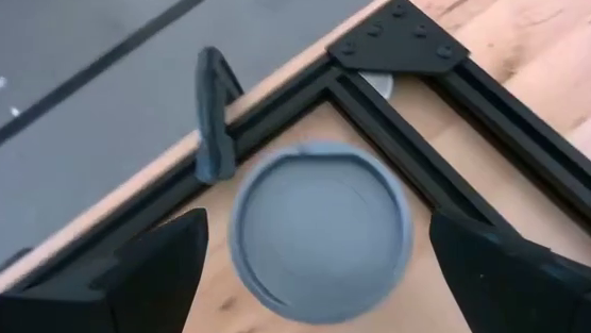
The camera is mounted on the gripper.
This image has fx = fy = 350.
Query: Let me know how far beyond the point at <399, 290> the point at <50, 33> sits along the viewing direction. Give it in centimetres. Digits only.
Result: 114.9
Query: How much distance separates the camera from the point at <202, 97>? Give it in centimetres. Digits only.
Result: 21.2
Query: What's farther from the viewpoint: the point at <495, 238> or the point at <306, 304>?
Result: point at <306, 304>
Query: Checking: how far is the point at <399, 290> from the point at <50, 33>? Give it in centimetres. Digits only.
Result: 166.5
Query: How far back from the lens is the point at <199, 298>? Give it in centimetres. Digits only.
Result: 21.2
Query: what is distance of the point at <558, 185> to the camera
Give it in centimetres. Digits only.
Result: 18.8
